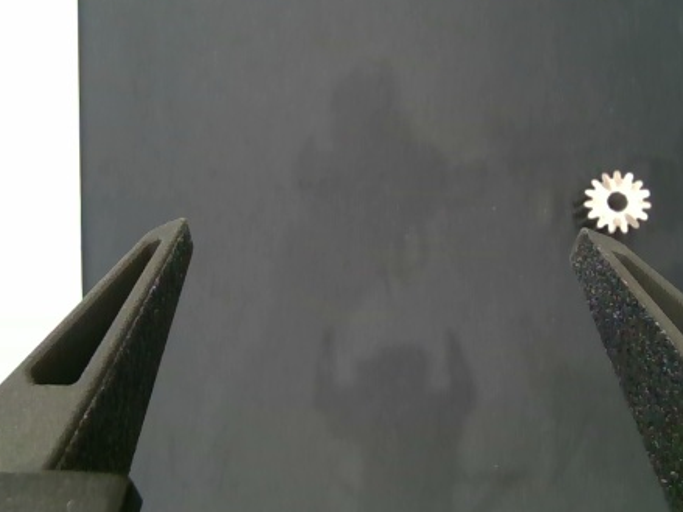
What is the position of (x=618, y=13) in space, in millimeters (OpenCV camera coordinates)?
(253, -222, 457)

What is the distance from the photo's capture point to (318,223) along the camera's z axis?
1.506 ft

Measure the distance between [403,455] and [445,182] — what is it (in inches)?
9.35

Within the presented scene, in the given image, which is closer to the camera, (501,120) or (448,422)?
(448,422)

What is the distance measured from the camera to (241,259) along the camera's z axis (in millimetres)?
461

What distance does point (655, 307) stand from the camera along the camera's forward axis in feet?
0.312

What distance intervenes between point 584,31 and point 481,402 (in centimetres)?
34.5

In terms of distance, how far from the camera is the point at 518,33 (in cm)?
46.5

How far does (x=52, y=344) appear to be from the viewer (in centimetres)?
8.1

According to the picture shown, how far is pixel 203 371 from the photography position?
450mm

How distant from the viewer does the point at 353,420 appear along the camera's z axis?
1.410ft

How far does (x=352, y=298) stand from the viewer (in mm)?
446

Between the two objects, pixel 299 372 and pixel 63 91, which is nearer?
pixel 299 372

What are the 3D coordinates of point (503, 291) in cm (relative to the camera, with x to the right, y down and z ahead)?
(13.8, 3.1, 43.2)

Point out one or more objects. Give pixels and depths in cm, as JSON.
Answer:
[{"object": "larger gear", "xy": [616, 199], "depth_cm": 41.3}]

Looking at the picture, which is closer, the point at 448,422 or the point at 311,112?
the point at 448,422

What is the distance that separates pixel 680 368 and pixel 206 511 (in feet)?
1.433

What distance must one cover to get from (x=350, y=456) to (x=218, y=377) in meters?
0.134
